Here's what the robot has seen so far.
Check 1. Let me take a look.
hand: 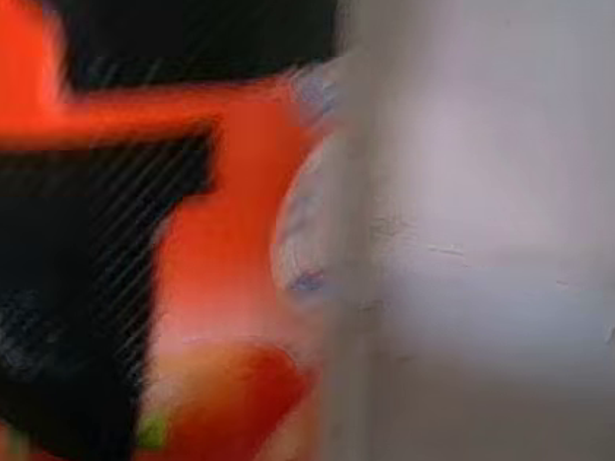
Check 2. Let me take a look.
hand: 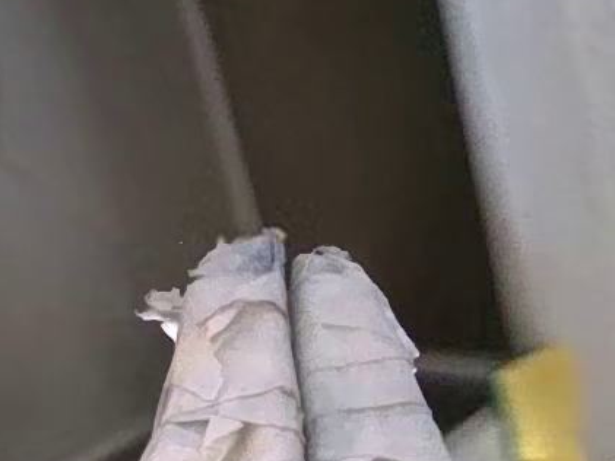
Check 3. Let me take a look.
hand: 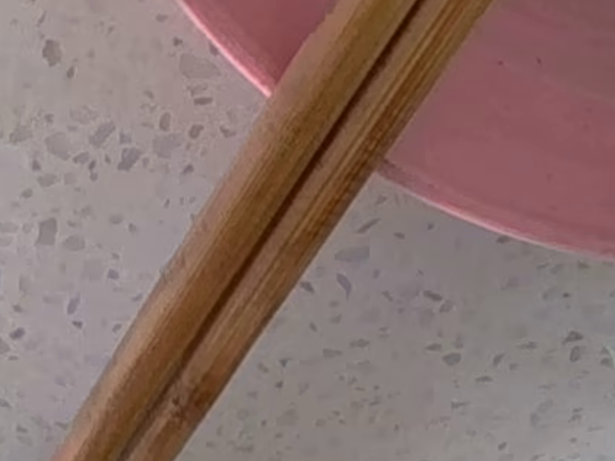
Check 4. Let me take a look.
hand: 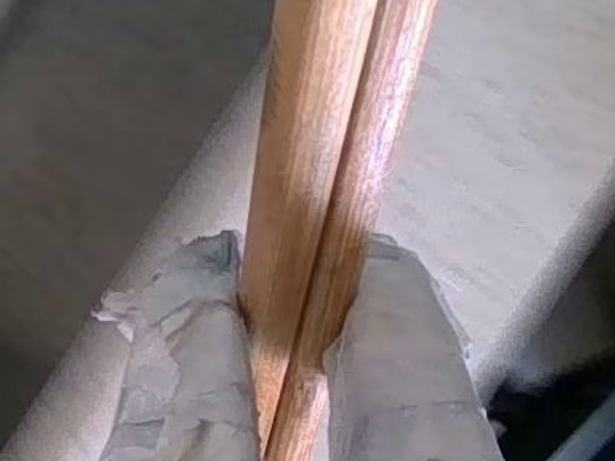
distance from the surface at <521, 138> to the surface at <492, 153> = 1 cm
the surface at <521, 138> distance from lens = 27 cm
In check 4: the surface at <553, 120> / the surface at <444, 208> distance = 4 cm
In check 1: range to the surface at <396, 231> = 16 cm
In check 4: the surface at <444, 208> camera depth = 26 cm
